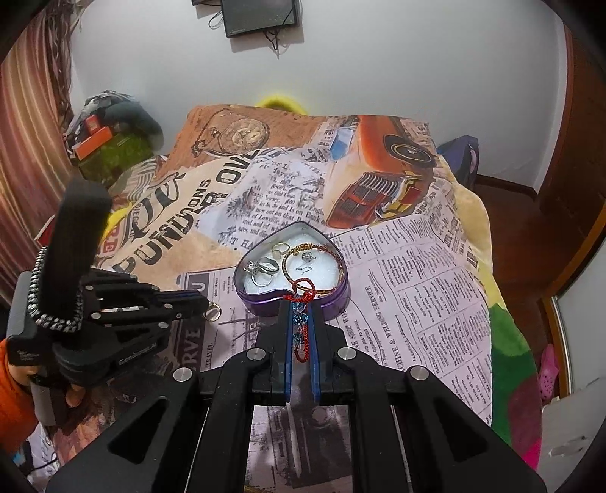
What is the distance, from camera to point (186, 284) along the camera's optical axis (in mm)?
236

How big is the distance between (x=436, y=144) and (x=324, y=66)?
82.5 centimetres

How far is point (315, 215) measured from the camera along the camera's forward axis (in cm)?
27.9

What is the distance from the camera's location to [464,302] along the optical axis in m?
0.18

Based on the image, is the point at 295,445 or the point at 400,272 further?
the point at 400,272

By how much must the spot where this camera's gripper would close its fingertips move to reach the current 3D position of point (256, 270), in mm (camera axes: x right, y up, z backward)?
(-37, 19, -87)

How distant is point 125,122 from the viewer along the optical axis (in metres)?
1.09

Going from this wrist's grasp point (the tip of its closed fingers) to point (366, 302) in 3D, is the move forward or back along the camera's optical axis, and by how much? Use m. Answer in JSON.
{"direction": "forward", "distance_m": 0.069}

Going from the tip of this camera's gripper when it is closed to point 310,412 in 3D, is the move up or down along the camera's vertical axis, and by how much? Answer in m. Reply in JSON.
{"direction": "down", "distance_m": 0.073}

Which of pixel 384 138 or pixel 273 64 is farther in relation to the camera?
pixel 273 64

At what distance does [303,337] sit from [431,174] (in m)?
0.46

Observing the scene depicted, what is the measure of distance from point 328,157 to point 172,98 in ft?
4.53

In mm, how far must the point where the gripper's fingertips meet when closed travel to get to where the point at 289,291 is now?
55

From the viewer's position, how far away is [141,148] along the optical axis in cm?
132.4

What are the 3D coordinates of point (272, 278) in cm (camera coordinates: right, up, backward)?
(-2.1, -2.4, -20.9)

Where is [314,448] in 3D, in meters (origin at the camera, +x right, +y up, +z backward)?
(0.013, -0.129, -0.112)

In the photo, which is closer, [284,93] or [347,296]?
[347,296]

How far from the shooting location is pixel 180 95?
1142mm

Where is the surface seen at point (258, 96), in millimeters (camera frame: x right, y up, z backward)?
(-217, 907, -1148)

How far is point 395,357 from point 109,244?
0.44 m

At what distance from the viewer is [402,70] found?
2.910 ft

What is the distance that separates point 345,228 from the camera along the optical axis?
0.900 ft

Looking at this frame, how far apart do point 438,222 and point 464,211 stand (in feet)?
0.44

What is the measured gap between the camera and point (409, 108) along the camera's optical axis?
1.04 meters

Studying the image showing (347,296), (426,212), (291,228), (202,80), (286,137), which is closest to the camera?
(347,296)

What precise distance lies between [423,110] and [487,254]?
1142mm

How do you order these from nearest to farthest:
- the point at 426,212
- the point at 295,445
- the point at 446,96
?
the point at 295,445 → the point at 426,212 → the point at 446,96
